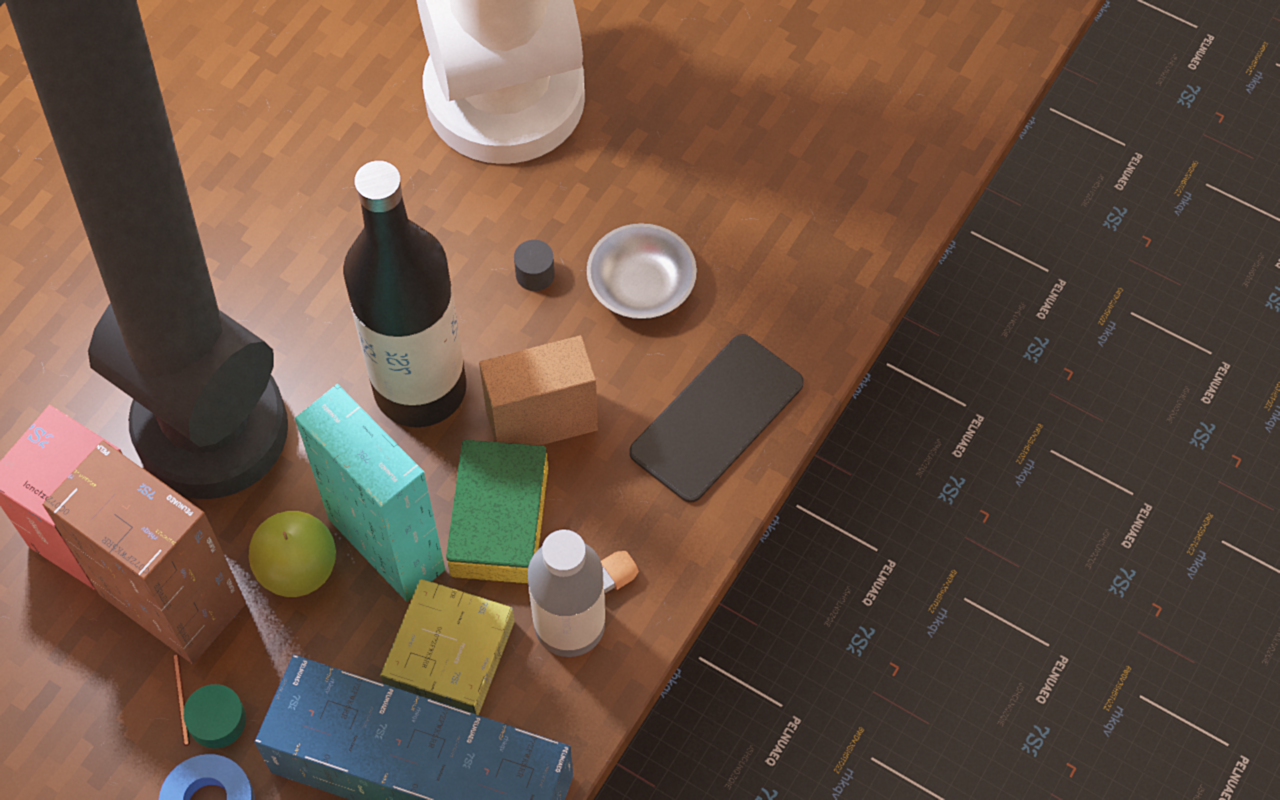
- What's the camera depth reading for the phone at x=716, y=418 in centimeters? Just the number.
= 161
- distance from the plug at x=618, y=570 to the cap at x=534, y=265 in centimeters? Just the number.
= 27
- Could you tell me how far apart the phone at x=716, y=418 and the point at x=578, y=48 really are in centimeters? Just the number.
= 32
- Which one is more in the foreground, the plug at x=618, y=570 or the point at x=1068, y=235?
= plug at x=618, y=570
- Is the cap at x=534, y=265 more in the foreground than the point at x=351, y=772?
= No.
- Which one's nearer, the point at x=191, y=783 or the point at x=213, y=256?
= point at x=191, y=783
- depth of the point at x=452, y=347
Report lengths in centimeters. Just the number.
= 154
